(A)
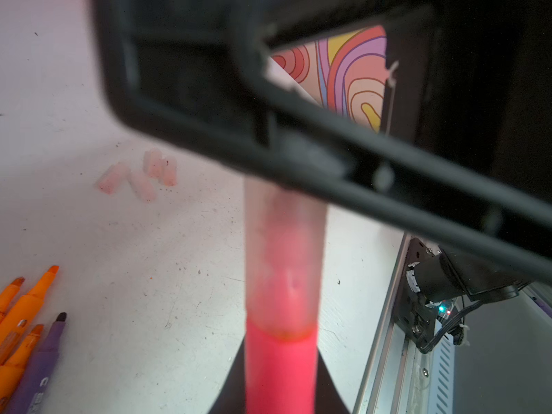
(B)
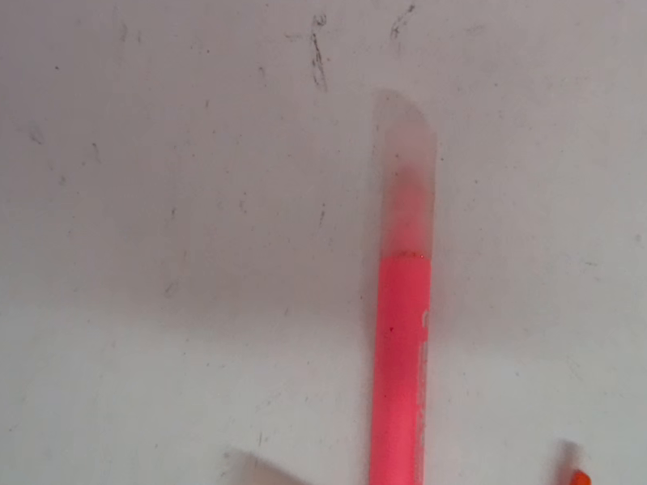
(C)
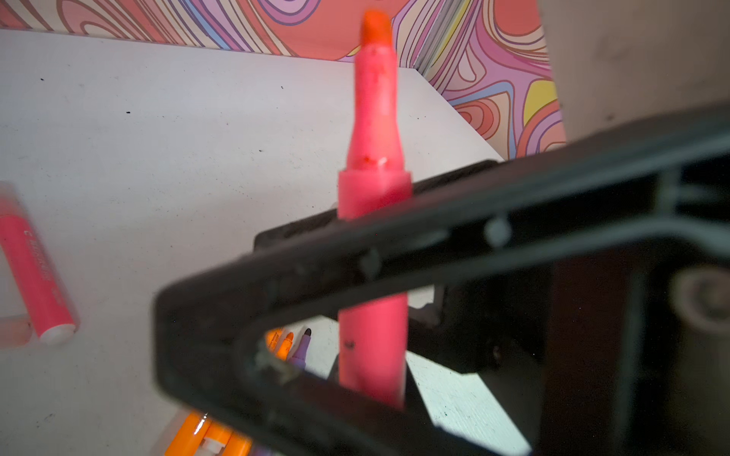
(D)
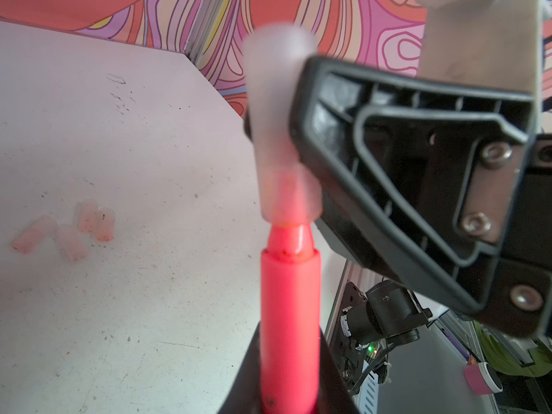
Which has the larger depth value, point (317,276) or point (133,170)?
Point (133,170).
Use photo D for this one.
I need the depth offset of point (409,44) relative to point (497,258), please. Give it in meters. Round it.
0.43 m.
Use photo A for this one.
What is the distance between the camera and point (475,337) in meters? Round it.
0.41 m.
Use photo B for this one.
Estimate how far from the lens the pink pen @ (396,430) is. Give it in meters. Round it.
0.15 m.
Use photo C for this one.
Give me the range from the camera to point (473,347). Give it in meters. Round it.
0.08 m.
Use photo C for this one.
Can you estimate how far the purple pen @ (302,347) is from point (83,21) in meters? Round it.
0.49 m.
